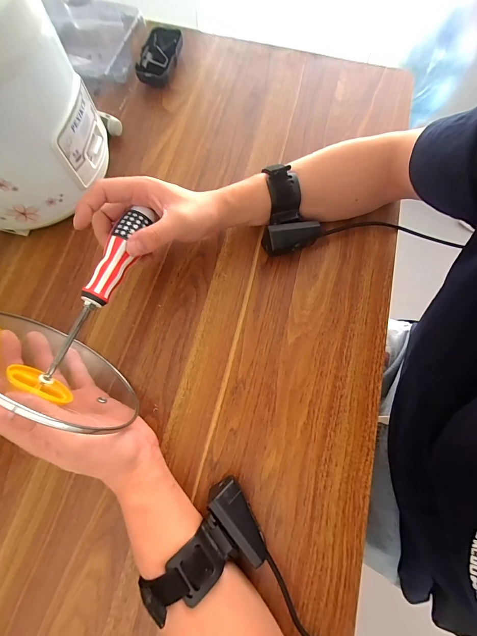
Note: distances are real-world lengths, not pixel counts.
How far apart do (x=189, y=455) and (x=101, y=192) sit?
0.918 ft

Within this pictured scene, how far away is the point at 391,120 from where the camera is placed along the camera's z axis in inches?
17.92

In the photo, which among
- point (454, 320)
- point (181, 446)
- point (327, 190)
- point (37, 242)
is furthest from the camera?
point (37, 242)

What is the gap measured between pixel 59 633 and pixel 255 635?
0.601ft

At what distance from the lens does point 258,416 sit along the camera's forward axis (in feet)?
1.06

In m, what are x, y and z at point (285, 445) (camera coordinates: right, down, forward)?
(0.051, 0.138, 0.316)

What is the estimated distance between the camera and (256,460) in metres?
0.31

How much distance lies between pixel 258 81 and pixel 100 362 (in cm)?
52.3

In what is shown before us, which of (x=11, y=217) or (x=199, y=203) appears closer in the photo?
(x=199, y=203)

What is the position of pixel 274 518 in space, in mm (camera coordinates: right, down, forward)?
(36, 202, 296)

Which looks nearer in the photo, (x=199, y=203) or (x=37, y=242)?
(x=199, y=203)

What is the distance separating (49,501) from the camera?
0.30 metres

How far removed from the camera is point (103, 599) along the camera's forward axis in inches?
10.77

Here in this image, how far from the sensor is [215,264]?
1.246 feet

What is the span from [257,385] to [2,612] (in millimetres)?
314

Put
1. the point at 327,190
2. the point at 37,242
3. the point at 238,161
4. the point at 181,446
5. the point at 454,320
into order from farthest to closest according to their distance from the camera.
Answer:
the point at 238,161, the point at 37,242, the point at 327,190, the point at 181,446, the point at 454,320

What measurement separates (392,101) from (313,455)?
1.763 feet

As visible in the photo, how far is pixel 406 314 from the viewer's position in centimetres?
53.3

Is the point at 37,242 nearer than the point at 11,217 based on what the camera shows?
No

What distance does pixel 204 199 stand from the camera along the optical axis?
313 millimetres

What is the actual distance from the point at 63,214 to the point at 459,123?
17.03 inches

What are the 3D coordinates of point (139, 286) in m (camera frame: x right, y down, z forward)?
(-0.124, -0.040, 0.369)

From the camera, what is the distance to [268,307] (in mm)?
363
